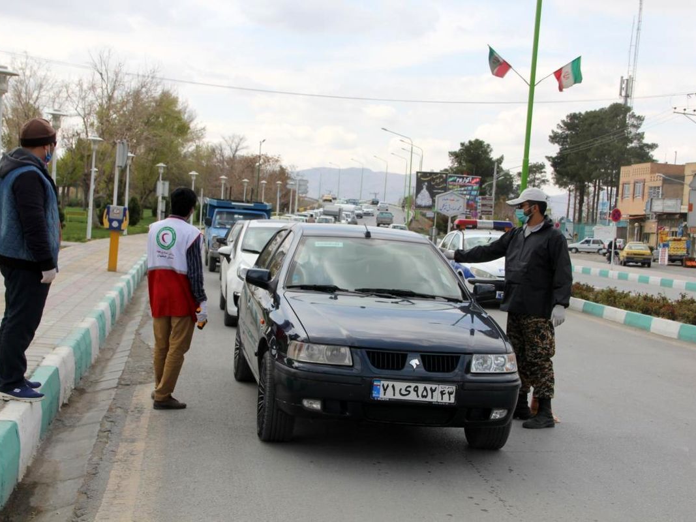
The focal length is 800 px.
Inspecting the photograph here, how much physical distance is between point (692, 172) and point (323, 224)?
208 ft

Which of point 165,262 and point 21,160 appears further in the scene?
point 165,262

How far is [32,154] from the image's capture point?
5290 mm

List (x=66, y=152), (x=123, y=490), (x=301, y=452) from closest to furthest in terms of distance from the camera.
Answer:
(x=123, y=490) < (x=301, y=452) < (x=66, y=152)

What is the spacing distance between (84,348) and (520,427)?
424 centimetres

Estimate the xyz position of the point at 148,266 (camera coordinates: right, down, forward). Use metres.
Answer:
(-1.62, 0.05, 6.46)

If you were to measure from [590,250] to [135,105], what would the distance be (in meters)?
43.3

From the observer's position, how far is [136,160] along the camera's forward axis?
62.2 m

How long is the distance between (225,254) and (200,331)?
1218 millimetres

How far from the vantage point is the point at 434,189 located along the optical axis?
74607 mm

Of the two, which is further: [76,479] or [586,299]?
[586,299]

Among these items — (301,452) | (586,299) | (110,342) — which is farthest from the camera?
(586,299)

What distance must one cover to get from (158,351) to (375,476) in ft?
7.72

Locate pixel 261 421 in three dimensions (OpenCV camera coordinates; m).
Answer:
(-0.60, 1.13, 5.57)

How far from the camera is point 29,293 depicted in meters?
5.13

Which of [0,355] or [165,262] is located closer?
[0,355]

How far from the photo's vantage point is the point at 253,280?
246 inches

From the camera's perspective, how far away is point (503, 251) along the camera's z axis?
6949 millimetres

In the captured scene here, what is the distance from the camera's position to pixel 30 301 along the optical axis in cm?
515

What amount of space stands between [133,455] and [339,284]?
1.93 meters

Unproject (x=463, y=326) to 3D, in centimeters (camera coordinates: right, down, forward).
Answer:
(78, 44, 539)

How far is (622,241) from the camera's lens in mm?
65058

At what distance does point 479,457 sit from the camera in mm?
5536
